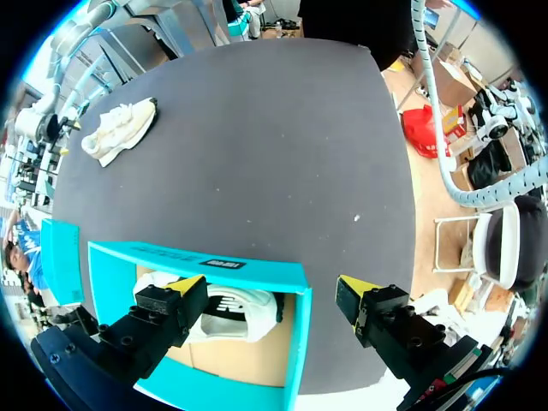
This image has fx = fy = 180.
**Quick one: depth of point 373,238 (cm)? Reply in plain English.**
From where the picture was taken, point 373,238 is about 28.5 cm away.

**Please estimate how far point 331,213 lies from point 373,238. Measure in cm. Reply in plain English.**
From point 331,213 to point 373,238 it is 9.2 cm.

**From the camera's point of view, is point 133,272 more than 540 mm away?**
no

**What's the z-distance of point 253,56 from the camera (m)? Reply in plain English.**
Point 253,56 sits 0.376 m from the camera.

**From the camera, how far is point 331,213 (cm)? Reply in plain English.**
Point 331,213 lies at roughly 29.9 cm from the camera.

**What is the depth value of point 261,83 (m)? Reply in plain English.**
Looking through the camera, point 261,83 is about 0.355 m away.

